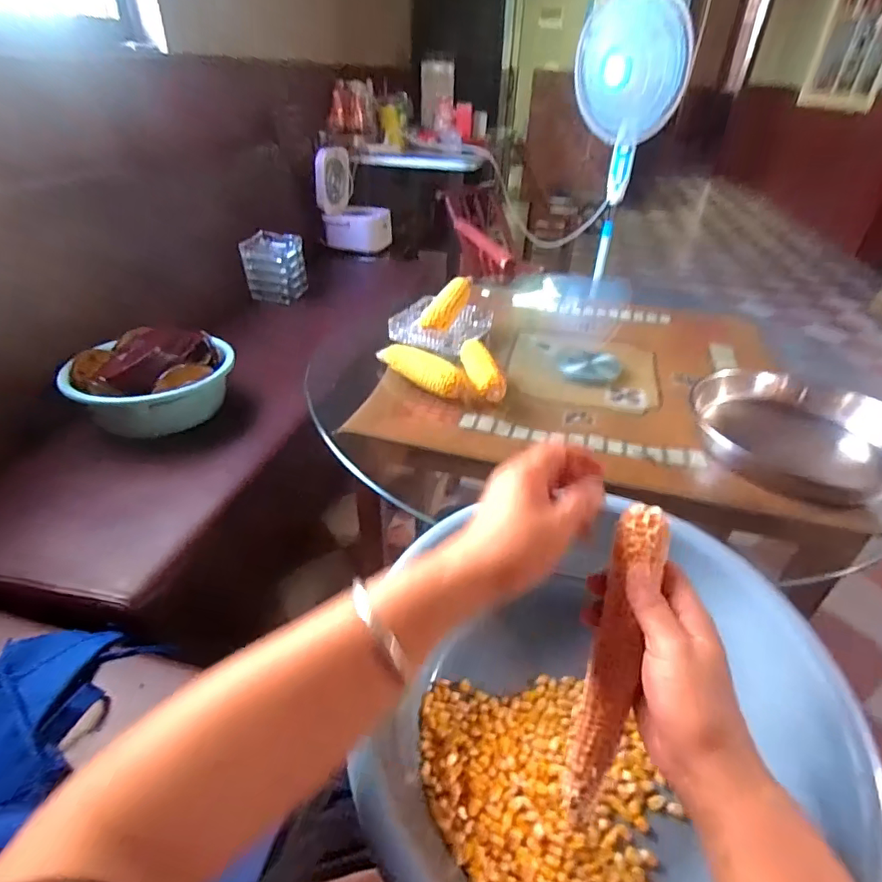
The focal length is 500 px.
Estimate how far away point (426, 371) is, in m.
0.753
